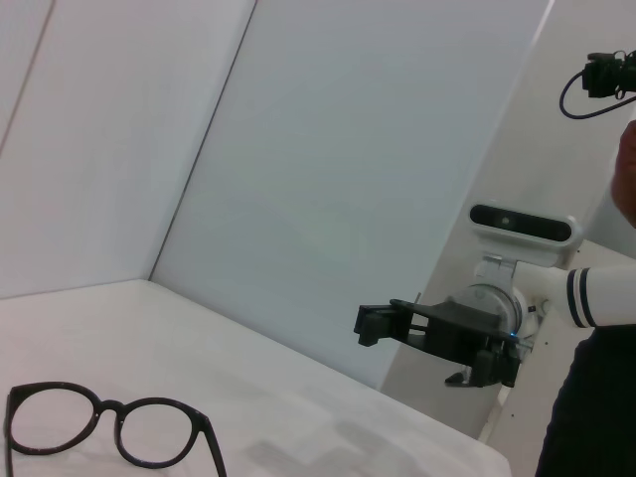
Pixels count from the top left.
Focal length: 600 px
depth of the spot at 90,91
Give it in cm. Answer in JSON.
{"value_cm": 62.0}
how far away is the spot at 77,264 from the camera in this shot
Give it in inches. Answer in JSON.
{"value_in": 30.3}
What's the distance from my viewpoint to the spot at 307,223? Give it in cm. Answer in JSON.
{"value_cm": 90.2}
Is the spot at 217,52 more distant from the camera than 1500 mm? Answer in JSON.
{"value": false}
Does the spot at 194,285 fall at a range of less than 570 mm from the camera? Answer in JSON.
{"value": false}
